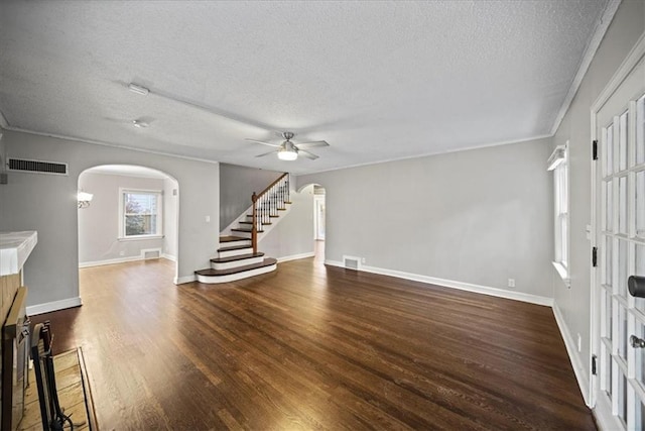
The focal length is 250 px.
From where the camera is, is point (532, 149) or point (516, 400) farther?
point (532, 149)

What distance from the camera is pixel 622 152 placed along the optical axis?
1410 millimetres

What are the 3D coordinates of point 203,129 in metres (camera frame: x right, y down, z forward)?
(-1.67, -1.20, 3.54)

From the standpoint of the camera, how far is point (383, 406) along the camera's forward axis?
187 cm

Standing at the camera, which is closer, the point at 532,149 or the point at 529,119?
the point at 529,119

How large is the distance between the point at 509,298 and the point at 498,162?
88.8 inches

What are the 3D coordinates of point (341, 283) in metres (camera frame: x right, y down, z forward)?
(0.38, 1.38, 5.17)

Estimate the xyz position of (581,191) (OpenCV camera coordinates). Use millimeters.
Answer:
(2175, -204, 2125)

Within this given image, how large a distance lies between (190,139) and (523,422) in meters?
4.92

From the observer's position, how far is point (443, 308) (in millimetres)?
3773

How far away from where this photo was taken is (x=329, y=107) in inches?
111

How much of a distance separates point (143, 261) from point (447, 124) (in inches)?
330

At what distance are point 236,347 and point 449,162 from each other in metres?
4.63

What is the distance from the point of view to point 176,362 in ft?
7.97

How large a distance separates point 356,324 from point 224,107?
305 centimetres

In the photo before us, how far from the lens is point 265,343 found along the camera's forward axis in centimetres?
279

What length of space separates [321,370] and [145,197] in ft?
26.6

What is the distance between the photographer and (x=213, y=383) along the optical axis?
214cm

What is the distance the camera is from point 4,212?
134 inches

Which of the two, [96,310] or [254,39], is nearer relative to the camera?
[254,39]

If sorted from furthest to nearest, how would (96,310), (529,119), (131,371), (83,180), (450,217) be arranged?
1. (83,180)
2. (450,217)
3. (96,310)
4. (529,119)
5. (131,371)

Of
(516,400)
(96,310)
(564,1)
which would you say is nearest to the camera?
(564,1)

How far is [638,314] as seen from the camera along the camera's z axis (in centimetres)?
118
